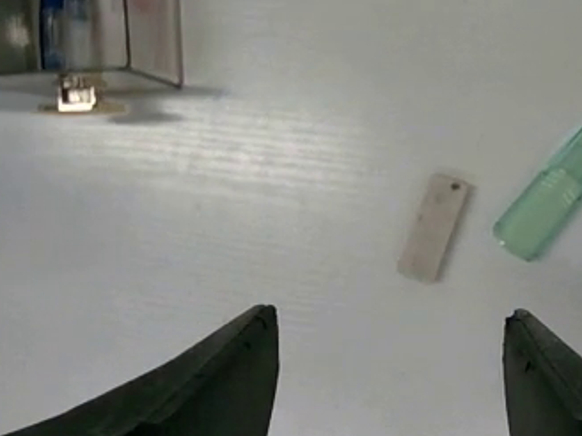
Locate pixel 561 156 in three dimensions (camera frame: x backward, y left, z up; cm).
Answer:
(-33.2, -13.5, 3.1)

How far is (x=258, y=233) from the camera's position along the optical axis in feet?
1.252

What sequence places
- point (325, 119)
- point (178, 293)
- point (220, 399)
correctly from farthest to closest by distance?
1. point (178, 293)
2. point (325, 119)
3. point (220, 399)

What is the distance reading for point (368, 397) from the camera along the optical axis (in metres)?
0.370

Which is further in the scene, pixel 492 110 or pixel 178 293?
pixel 178 293

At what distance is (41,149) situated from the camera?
411mm

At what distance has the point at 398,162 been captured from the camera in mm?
361

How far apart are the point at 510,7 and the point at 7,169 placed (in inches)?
11.27

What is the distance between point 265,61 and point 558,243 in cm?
18.0

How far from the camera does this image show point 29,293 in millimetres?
417

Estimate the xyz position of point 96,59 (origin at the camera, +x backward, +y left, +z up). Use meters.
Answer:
(-0.395, 0.101, 0.084)

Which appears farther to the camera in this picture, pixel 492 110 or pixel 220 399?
pixel 492 110

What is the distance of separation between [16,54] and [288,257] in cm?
17.3

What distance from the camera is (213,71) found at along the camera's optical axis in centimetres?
38.4

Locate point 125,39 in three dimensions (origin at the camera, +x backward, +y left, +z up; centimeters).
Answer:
(-39.3, 8.6, 9.5)

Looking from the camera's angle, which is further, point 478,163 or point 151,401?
point 478,163

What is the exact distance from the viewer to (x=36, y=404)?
1.377 ft

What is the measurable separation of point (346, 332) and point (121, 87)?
17.9cm

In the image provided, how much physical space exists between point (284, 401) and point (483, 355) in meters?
0.111

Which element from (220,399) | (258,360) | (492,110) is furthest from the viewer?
(492,110)

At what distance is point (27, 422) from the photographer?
0.422m

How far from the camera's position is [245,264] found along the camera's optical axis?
0.384 m

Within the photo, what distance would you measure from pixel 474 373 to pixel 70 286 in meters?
0.227
